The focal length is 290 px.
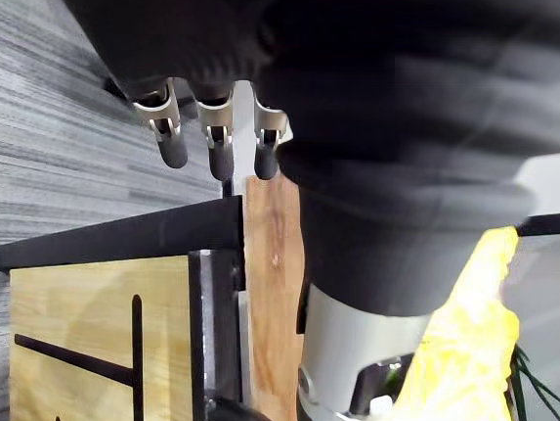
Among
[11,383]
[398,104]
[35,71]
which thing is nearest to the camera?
[398,104]

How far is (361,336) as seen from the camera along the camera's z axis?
0.069 m

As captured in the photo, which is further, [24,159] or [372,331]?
[24,159]

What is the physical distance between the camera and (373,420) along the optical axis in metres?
0.078

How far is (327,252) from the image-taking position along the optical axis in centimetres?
6.6

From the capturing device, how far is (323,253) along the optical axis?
0.067 metres

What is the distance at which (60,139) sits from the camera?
0.753 meters

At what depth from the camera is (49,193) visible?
71.4 cm

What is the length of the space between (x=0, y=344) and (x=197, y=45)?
81.7 centimetres

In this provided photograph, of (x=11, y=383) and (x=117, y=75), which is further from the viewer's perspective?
(x=11, y=383)

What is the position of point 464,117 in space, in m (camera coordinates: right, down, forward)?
(0.029, -0.014, 0.046)

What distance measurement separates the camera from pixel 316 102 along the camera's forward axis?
0.055 metres

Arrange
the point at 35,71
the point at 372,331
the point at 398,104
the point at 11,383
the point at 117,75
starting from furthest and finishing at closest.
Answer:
the point at 35,71
the point at 11,383
the point at 117,75
the point at 372,331
the point at 398,104

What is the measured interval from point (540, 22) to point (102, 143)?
0.971 m

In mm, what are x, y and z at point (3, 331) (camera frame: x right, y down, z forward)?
(-569, 248, 594)

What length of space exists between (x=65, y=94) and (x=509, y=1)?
99.2cm

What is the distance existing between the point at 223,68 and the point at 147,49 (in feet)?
0.068

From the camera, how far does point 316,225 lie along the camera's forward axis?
2.61 inches

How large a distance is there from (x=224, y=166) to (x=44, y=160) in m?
0.749

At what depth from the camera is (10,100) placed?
67.8cm

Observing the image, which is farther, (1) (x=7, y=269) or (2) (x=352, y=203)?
(1) (x=7, y=269)

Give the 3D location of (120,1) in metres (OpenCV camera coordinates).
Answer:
(-0.033, -0.043, 0.061)

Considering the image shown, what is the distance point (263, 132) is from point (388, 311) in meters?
0.124
